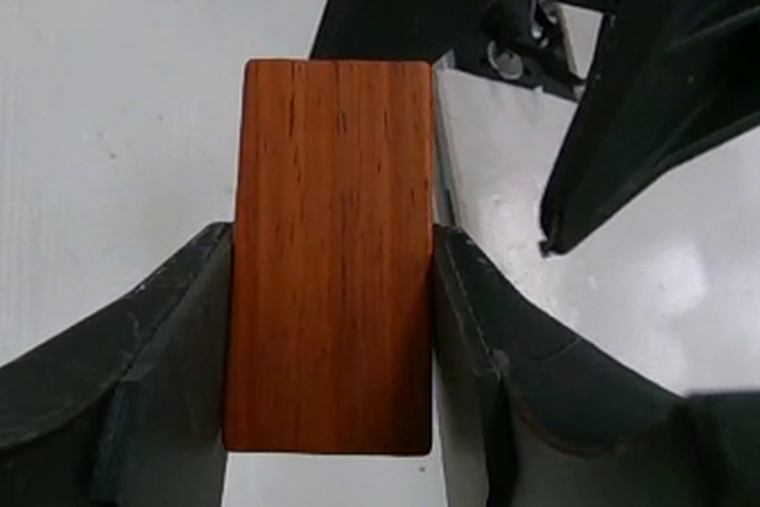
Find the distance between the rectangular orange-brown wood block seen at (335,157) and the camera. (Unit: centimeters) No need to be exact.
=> 13
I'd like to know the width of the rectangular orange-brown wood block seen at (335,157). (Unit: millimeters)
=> 29
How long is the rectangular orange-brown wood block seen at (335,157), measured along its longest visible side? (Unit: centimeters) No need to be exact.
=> 6
